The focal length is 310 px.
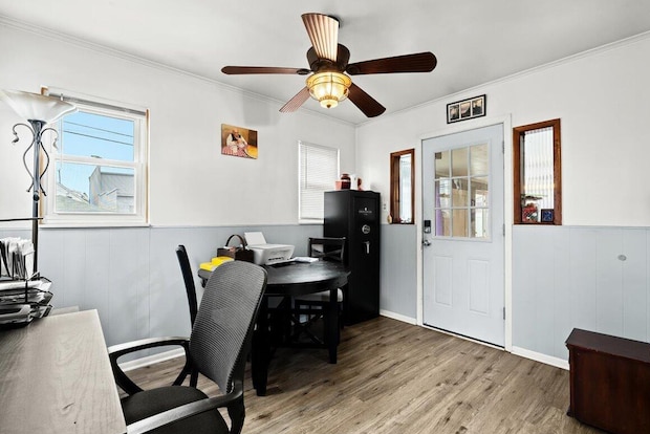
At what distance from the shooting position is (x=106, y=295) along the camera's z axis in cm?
246

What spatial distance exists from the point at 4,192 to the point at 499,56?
3.79 meters

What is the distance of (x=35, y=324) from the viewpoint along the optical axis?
4.09 feet

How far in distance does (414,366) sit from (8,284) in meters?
2.62

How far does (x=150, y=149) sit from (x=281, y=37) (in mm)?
1437

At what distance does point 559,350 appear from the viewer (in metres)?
2.60

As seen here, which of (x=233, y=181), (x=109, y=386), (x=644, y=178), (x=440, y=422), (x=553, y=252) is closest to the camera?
(x=109, y=386)

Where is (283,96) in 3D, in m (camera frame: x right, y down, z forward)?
(-0.46, -1.33, 3.43)

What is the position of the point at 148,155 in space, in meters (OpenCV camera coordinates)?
(-1.51, -0.53, 2.67)

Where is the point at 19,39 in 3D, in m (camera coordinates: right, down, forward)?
(-2.10, -1.22, 2.15)

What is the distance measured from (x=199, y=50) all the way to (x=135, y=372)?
2621mm

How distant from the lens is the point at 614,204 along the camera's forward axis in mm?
2351

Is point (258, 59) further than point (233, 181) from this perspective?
No

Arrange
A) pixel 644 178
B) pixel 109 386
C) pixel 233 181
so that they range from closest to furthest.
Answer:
pixel 109 386 < pixel 644 178 < pixel 233 181

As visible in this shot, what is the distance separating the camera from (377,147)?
4.11 m

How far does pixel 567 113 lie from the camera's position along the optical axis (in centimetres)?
258

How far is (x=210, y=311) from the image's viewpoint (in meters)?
1.30

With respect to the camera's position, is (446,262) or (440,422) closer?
(440,422)

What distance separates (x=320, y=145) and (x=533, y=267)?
8.62ft

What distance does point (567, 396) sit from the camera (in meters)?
2.15

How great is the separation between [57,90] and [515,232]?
3.90 meters

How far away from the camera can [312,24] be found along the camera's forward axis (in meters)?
1.58

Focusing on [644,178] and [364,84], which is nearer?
[644,178]
